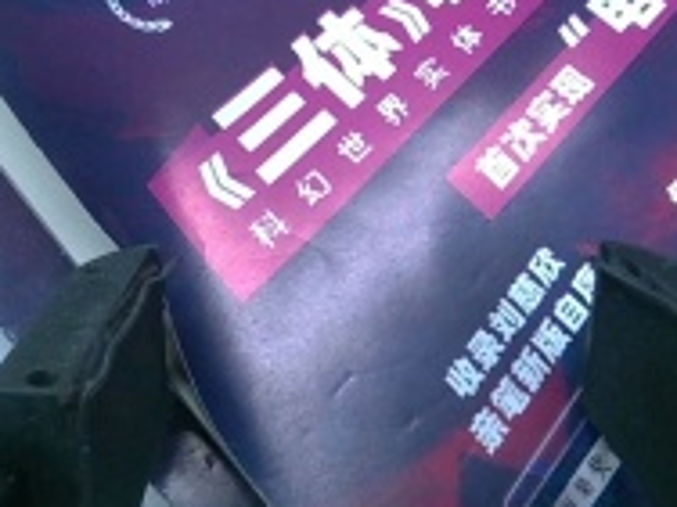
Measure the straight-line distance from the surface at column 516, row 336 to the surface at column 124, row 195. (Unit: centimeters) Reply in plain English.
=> Measured in 3D, the distance from the surface at column 516, row 336 to the surface at column 124, row 195 is 5.2 centimeters.
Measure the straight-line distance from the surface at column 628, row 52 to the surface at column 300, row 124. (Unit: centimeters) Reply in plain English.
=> Measured in 3D, the distance from the surface at column 628, row 52 to the surface at column 300, row 124 is 5.1 centimeters.
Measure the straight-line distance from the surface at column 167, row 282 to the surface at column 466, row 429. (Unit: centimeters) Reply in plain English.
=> Measured in 3D, the distance from the surface at column 167, row 282 to the surface at column 466, row 429 is 4.0 centimeters.
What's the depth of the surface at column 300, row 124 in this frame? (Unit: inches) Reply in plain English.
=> Seen from the camera, the surface at column 300, row 124 lies at a depth of 4.3 inches.
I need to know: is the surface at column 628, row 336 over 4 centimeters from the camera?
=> yep
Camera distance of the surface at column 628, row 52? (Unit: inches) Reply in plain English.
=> The surface at column 628, row 52 has a depth from the camera of 4.7 inches.
